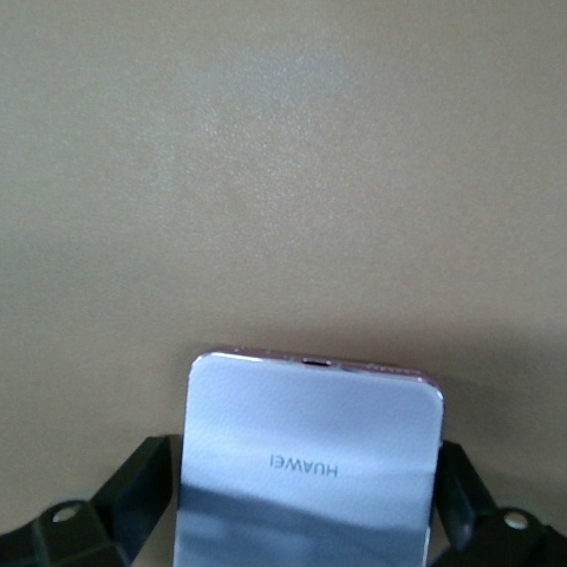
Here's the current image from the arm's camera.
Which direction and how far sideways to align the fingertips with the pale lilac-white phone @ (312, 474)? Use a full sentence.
To line the gripper up with the pale lilac-white phone @ (312, 474), it needs to move 4 mm right.
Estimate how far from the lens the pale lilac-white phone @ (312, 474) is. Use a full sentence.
Seen from the camera, the pale lilac-white phone @ (312, 474) lies at a depth of 125 mm.
